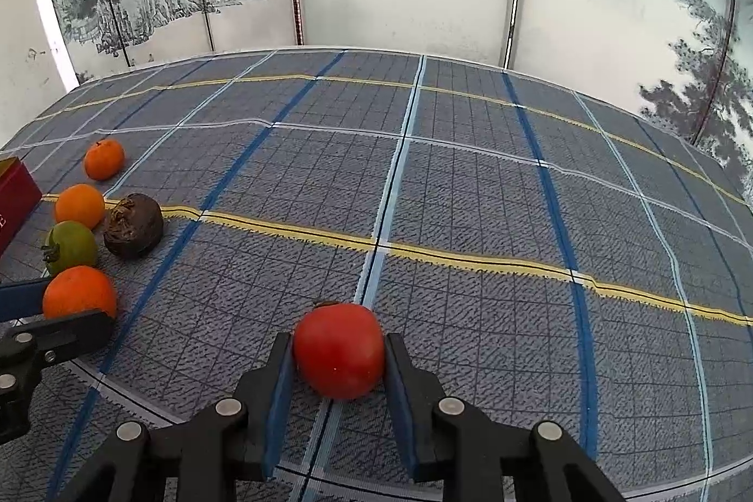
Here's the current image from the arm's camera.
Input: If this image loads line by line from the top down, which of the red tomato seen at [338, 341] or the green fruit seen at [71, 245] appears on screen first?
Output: The green fruit.
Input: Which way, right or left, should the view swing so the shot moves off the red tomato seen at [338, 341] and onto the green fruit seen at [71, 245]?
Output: Left.
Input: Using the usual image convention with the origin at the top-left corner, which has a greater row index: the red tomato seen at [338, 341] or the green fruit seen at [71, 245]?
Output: The red tomato.
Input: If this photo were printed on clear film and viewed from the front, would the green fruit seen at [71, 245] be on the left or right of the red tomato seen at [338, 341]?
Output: Left.
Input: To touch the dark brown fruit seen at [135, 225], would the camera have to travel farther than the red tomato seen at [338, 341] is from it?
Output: Yes.
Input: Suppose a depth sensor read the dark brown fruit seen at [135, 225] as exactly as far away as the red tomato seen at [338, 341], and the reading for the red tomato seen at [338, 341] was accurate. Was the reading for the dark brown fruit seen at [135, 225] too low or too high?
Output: Too low.
